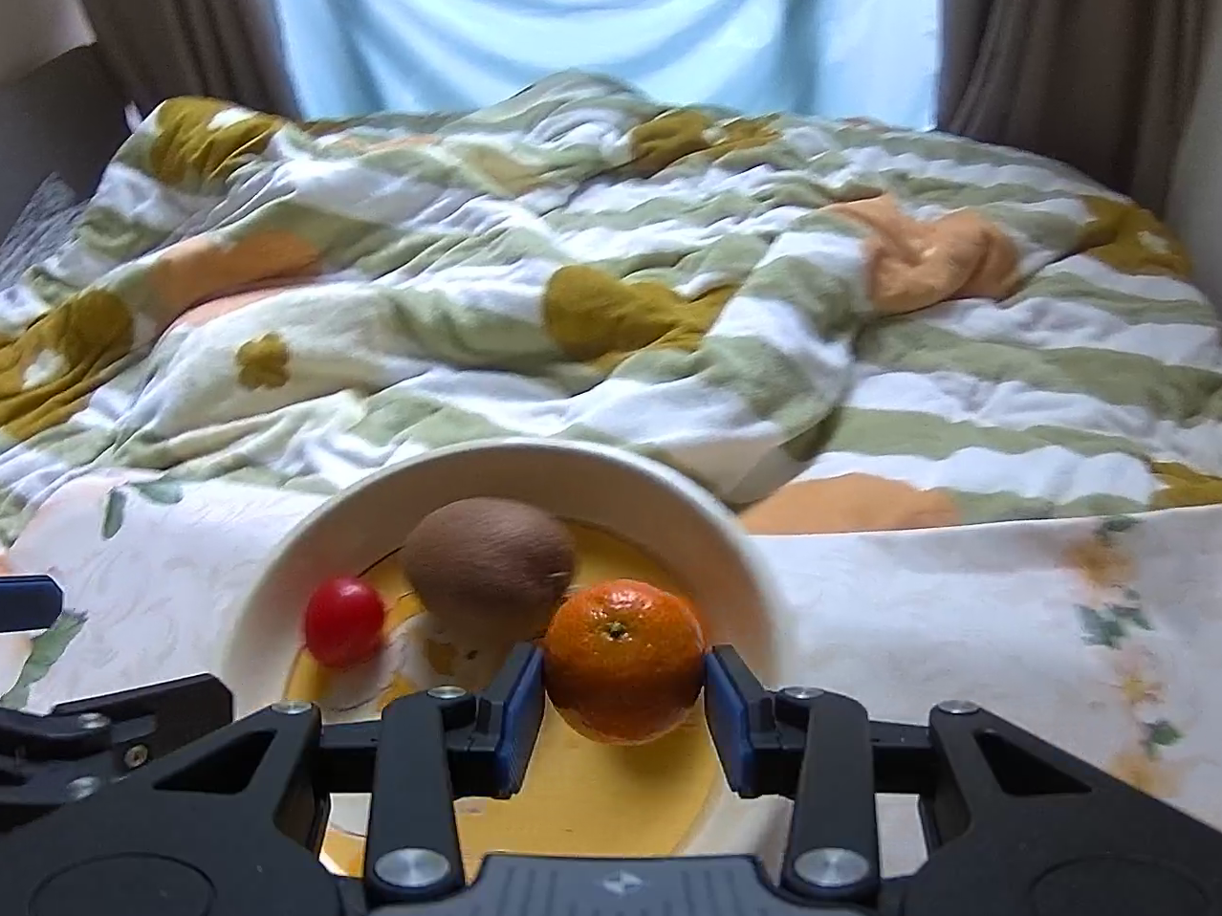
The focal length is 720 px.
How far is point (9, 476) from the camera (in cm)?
61.4
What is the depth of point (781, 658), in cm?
20.0
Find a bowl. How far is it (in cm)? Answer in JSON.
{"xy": [617, 493], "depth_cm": 25.9}
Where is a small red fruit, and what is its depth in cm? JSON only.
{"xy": [346, 614], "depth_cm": 23.1}
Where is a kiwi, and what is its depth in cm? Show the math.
Pixel: (484, 562)
Opposite edges: (452, 632), (517, 502)
Span in pixels = √((517 − 452)² + (632 − 502)²) = 145 px
Real span ≈ 4.8 cm
Depth = focal length × real span / span in pixels = 720 × 4.8 / 145 = 23.8 cm
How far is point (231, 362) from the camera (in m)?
0.633
